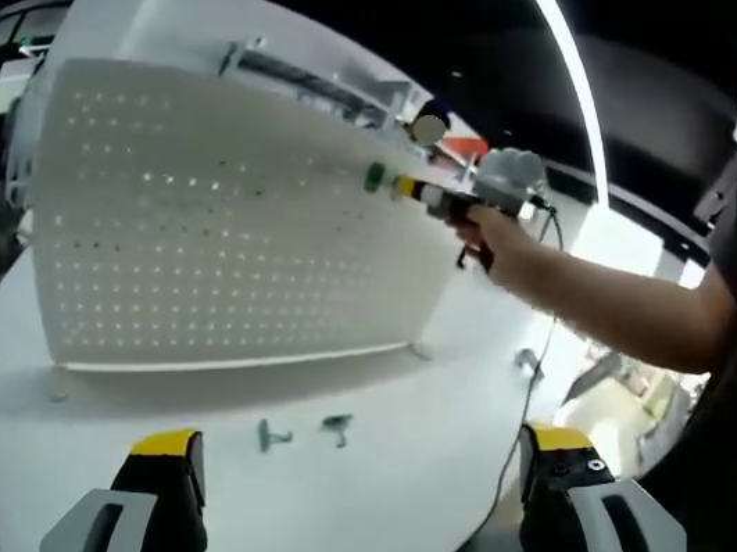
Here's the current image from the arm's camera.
### Next: pixel x=397, y=527 or pixel x=171, y=82, which is closer to the camera? Answer in a sentence.
It looks like pixel x=171, y=82 is nearer.

### Next: pixel x=186, y=96 or pixel x=299, y=132, which is closer to the camera? Answer in a sentence.
It looks like pixel x=186, y=96 is nearer.

### Next: pixel x=167, y=76 or pixel x=125, y=339, which is closer to the camera? Answer in a sentence.
It looks like pixel x=167, y=76 is nearer.

### What is the direct line distance between pixel x=125, y=339 and pixel x=171, y=82? A rough figure will do. Answer in a sentence.
It's about 30 cm.

### Along the viewing direction, how far away is pixel x=138, y=311? A rough figure will do. Tell me briefly.
Approximately 27 cm.

